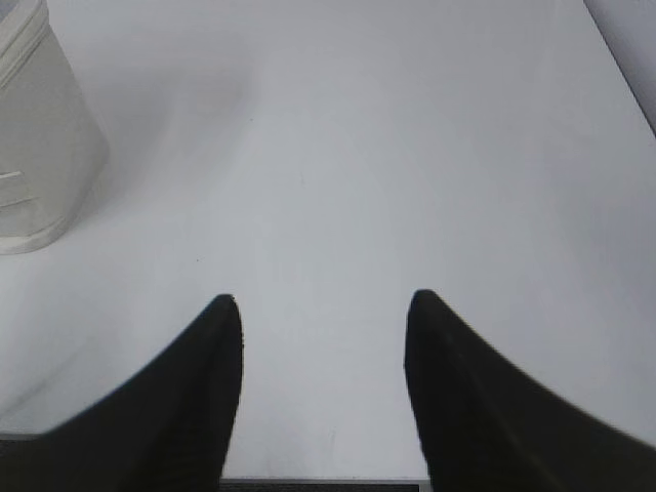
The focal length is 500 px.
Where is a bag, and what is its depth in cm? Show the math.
Pixel: (41, 133)
Edges: (53, 33), (53, 241)
Size in pixels = 241 − 33 = 208 px
Actual size ≈ 14.9 cm
Distance from the camera = focal length × actual size / size in pixels = 500 × 14.9 / 208 = 35.8 cm
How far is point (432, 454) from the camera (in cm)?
10.2
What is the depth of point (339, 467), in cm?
28.4
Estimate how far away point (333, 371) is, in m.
0.317
